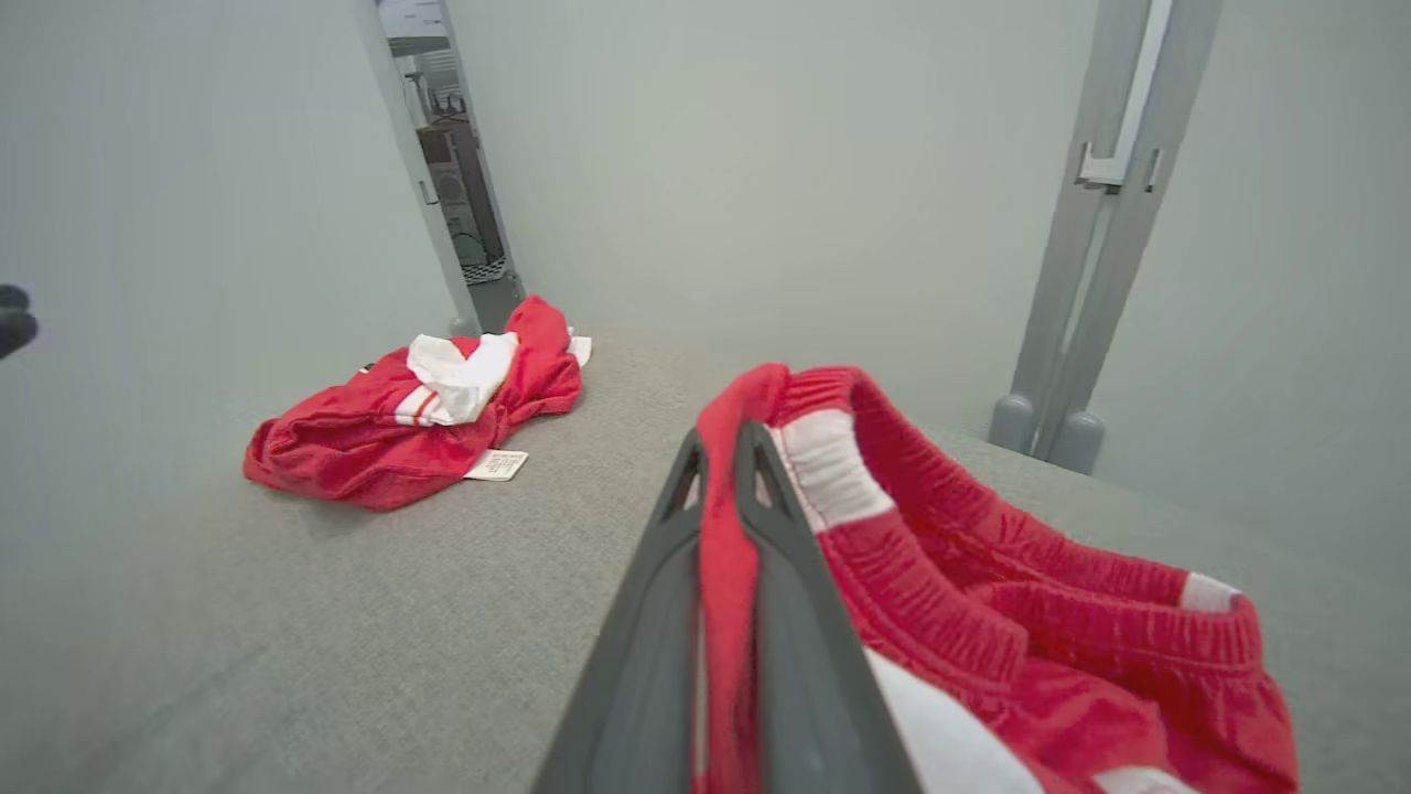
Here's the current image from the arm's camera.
> how long the garment at (384,437) is?
20.7 cm
> How far is the garment at (384,437) from me, looking through this camera?
33.8 cm
